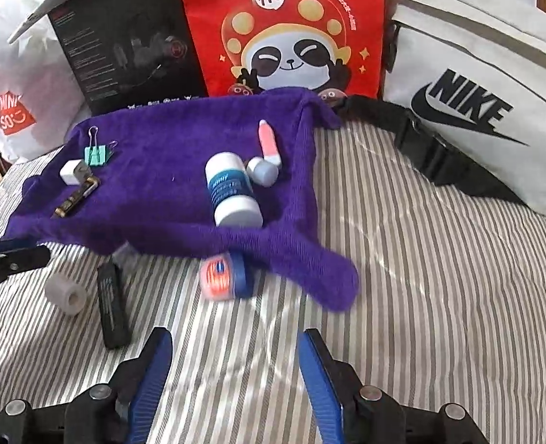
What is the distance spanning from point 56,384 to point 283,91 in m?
0.38

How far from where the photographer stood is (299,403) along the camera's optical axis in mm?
160

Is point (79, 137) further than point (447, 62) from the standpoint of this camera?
Yes

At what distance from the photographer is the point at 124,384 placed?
69mm

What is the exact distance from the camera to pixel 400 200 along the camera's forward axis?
0.863ft

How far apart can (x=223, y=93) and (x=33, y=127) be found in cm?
31.4

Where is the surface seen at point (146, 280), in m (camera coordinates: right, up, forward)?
(-0.105, -0.047, 0.228)

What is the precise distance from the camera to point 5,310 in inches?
8.45

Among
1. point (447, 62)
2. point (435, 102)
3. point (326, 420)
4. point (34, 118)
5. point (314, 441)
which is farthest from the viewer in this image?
point (34, 118)

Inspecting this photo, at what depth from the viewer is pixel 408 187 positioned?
274 mm

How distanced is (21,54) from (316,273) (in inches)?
19.63

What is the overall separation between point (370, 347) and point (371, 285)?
4.8cm

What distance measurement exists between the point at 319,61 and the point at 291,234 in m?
0.24

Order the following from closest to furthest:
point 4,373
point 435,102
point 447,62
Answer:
point 4,373
point 447,62
point 435,102

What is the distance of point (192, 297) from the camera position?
215 millimetres

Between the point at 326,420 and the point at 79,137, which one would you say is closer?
the point at 326,420

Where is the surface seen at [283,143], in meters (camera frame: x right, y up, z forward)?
(0.013, 0.086, 0.321)

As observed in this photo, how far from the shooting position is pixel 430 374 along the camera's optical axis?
0.528 feet

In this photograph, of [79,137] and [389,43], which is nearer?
[389,43]

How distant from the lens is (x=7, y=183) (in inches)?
15.25

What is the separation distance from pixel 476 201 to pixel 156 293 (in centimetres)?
32.1

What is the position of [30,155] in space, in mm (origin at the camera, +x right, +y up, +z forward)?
(-432, 140, 401)

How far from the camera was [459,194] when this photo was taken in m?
0.27
